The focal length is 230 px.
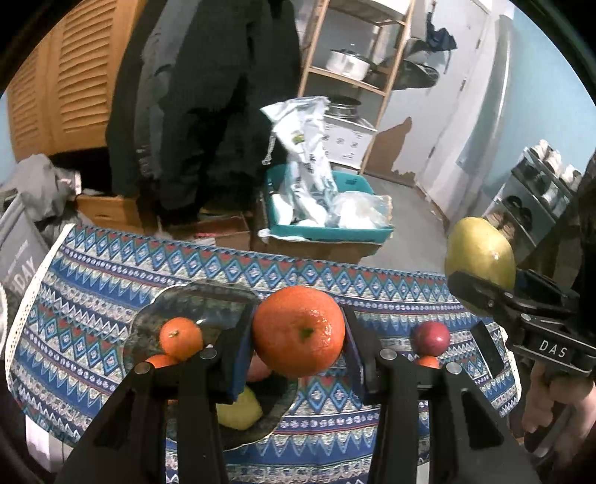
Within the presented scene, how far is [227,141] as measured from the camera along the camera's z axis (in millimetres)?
536

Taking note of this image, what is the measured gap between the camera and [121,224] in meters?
0.68

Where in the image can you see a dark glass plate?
[194, 298]

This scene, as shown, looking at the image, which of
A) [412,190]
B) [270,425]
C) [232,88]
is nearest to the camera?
[270,425]

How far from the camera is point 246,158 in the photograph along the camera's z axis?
0.55 metres

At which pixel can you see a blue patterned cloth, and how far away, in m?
(112, 283), 0.306 m

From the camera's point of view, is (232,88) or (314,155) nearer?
(232,88)

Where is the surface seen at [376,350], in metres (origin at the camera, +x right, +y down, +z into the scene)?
(0.031, 0.038, 0.078)

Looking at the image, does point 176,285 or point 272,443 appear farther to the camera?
point 176,285

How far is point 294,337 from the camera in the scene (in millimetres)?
88

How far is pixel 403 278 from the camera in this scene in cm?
45.3

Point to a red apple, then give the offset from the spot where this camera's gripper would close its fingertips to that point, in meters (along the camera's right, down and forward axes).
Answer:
(431, 337), offset (0.241, 0.119, 0.204)

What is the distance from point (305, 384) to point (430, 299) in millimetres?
350

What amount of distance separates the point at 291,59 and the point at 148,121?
457mm

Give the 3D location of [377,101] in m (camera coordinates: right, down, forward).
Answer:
(0.385, -0.709, 0.861)

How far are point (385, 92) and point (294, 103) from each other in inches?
15.44

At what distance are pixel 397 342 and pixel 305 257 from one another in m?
0.33

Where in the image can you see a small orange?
(427, 361)

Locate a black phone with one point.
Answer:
(488, 348)

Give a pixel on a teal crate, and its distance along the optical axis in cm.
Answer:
(328,231), 55.5 cm

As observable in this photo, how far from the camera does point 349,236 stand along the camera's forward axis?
1.918 ft

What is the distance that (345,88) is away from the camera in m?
0.81

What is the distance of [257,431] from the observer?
19.9cm
